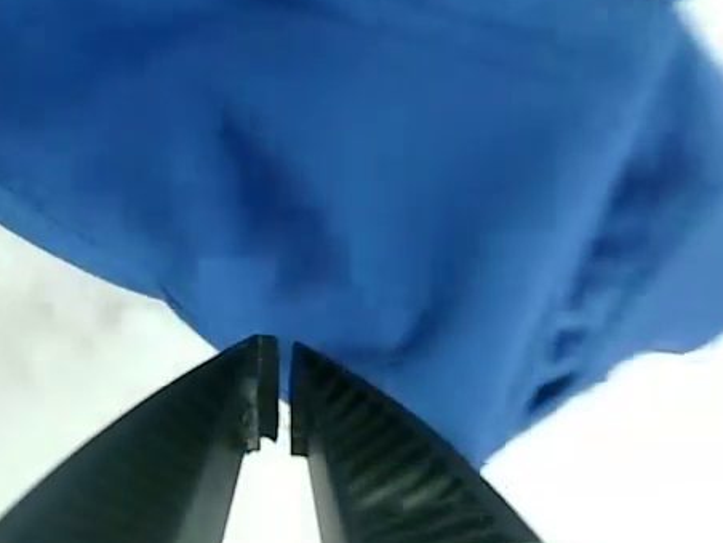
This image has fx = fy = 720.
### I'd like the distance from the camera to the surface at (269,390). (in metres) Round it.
0.13

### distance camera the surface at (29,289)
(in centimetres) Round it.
15

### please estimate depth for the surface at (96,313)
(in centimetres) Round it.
16

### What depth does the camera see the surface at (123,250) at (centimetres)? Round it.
14

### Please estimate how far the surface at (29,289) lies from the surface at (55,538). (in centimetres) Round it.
8

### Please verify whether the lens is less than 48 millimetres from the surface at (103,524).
No.

